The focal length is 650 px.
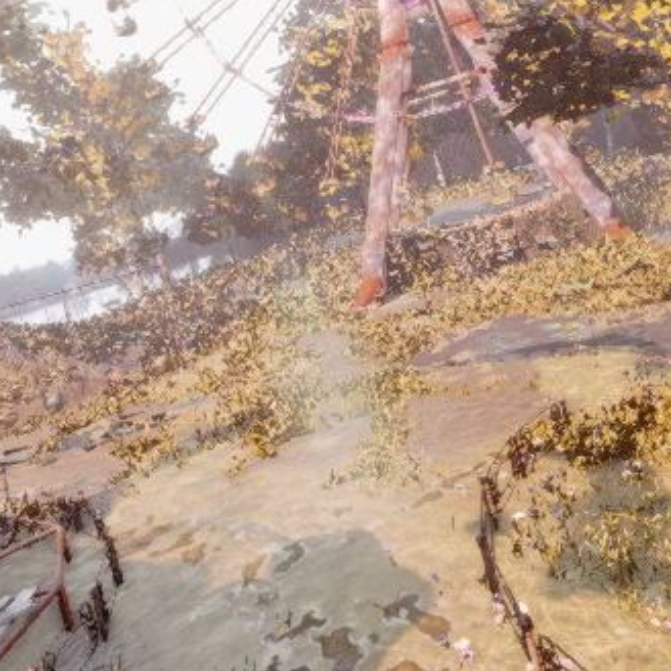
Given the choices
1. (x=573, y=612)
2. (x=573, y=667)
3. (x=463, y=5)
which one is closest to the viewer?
(x=573, y=667)

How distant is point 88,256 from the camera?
231ft

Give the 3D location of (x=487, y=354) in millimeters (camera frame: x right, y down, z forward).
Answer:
(5624, 497, 25885)

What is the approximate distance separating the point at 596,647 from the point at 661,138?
54600 mm

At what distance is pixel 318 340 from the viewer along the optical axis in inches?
1346

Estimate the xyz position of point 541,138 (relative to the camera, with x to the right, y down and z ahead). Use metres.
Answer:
(11.79, -11.63, 37.76)

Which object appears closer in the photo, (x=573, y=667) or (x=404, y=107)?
(x=573, y=667)

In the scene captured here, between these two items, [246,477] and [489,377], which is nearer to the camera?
[246,477]

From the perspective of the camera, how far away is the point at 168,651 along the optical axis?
38.1 feet

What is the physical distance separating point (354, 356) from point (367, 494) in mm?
14241

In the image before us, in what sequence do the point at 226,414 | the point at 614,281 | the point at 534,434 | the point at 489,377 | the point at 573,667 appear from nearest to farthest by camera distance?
the point at 573,667 → the point at 534,434 → the point at 489,377 → the point at 226,414 → the point at 614,281

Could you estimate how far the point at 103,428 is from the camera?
27.6 meters

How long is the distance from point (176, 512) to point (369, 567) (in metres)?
6.44

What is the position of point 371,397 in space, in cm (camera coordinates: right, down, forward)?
(100, 175, 2108)

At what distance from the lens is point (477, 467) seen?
15.4 meters

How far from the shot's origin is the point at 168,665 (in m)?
11.2

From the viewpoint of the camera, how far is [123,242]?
72282mm

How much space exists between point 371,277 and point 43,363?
21243mm

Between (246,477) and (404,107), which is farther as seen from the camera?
(404,107)

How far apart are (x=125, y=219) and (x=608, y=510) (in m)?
67.6

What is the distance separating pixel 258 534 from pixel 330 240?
213 ft

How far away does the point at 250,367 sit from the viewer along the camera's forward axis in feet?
101

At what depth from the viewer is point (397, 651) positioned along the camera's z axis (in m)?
10.3
